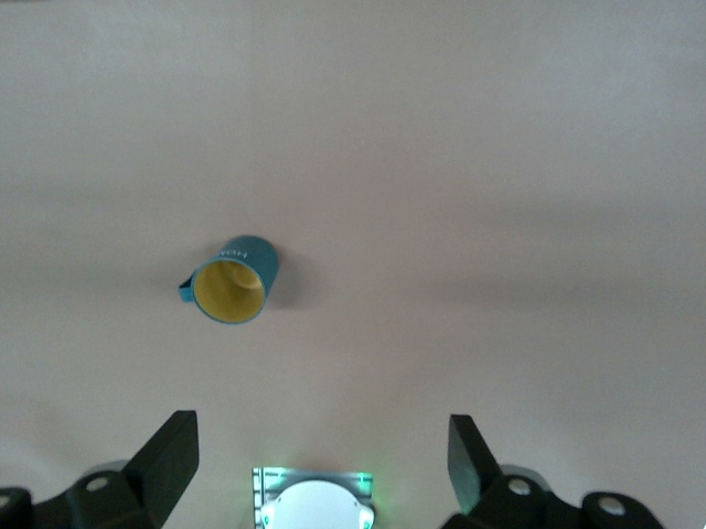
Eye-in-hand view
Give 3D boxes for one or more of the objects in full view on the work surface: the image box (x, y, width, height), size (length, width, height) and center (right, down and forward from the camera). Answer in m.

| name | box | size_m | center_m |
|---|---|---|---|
| blue mug | [179, 236, 100, 88] | [0.092, 0.089, 0.094] | [-0.137, 0.015, 0.518] |

